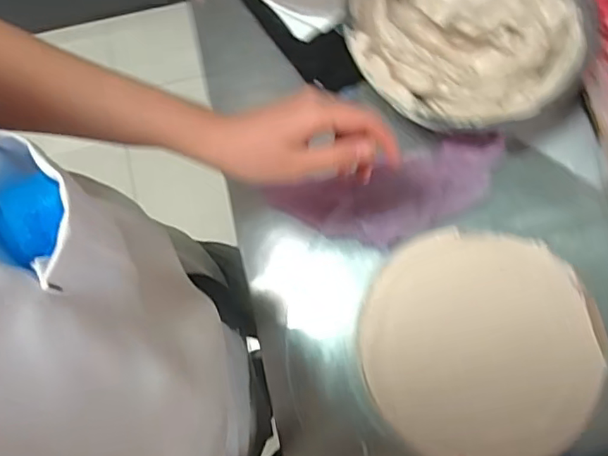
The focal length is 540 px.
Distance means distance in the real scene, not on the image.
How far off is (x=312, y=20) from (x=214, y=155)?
31.2cm

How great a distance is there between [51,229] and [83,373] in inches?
2.39

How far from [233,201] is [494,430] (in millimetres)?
324

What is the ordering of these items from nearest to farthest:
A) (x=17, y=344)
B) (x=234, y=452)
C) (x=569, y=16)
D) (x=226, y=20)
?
(x=17, y=344), (x=234, y=452), (x=569, y=16), (x=226, y=20)

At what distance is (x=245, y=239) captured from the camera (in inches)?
22.42

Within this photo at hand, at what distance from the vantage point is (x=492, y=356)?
0.423 m

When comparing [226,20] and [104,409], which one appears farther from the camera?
[226,20]

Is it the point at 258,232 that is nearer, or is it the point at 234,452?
the point at 234,452

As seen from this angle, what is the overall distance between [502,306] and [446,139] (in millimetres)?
195

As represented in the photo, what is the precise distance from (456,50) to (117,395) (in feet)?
1.617

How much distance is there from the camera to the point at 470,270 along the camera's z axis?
438mm

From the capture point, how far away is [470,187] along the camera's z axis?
53.1cm

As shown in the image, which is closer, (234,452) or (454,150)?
(234,452)

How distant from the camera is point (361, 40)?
19.86 inches

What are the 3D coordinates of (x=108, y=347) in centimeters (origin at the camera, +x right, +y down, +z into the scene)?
(-8.5, 5.3, 25.4)

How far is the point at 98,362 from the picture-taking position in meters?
0.245

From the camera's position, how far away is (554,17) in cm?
52.4

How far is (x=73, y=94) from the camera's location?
1.158 ft

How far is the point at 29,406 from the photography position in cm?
21.3

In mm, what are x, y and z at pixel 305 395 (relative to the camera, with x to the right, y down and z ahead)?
(4, 186, 611)

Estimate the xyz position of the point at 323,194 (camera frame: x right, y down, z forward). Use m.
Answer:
(0.021, -0.035, 0.550)

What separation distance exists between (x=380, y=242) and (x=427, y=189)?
0.236 feet

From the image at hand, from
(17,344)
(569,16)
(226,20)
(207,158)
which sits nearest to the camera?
(17,344)
